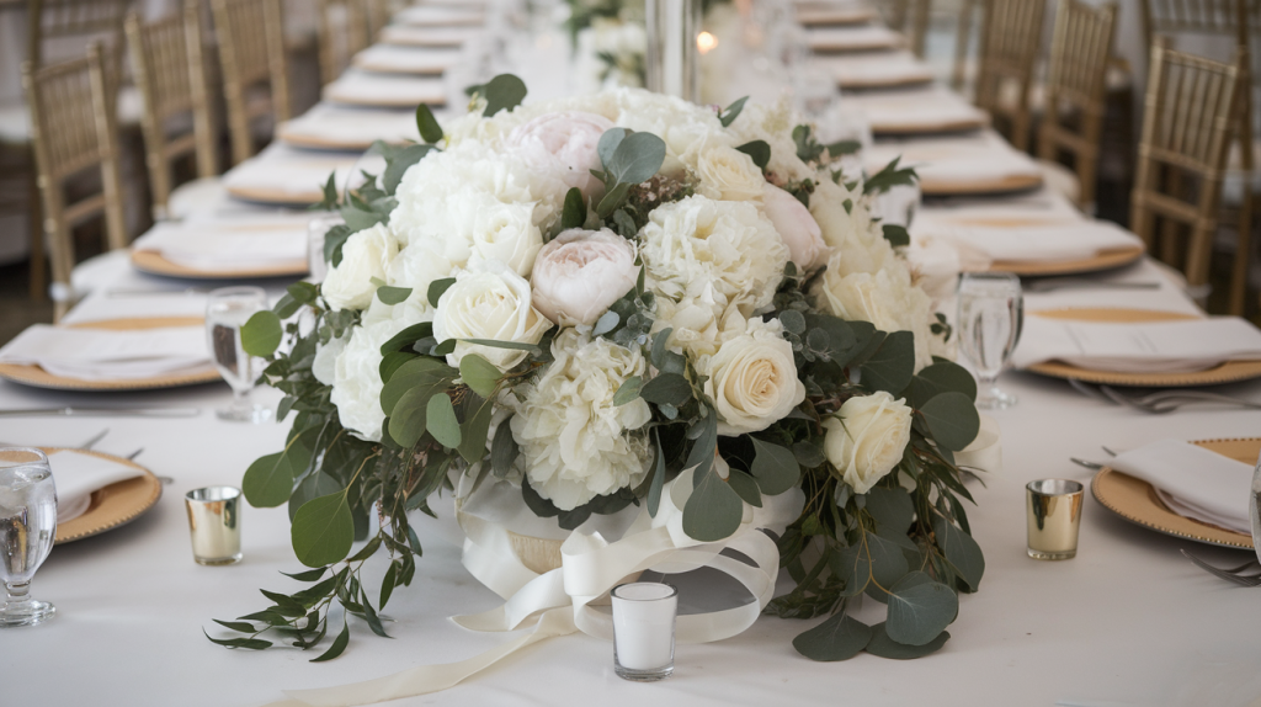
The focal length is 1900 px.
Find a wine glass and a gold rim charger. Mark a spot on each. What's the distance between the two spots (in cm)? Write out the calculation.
Wine glass: at (990, 329), depth ≈ 203.6 cm
Gold rim charger: at (111, 501), depth ≈ 180.2 cm
Gap across the image ≈ 89.6 cm
Depth gap = 203.6 - 180.2 = 23.4 cm
Total distance = √(gap across the image² + depth gap²) = √(89.6² + 23.4²) = 92.6 cm
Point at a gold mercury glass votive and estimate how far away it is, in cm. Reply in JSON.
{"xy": [1053, 519], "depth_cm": 169.7}
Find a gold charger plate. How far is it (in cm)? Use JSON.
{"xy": [185, 271], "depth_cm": 256.0}
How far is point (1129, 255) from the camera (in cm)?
261.7
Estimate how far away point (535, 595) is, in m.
1.586
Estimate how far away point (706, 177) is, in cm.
163.5
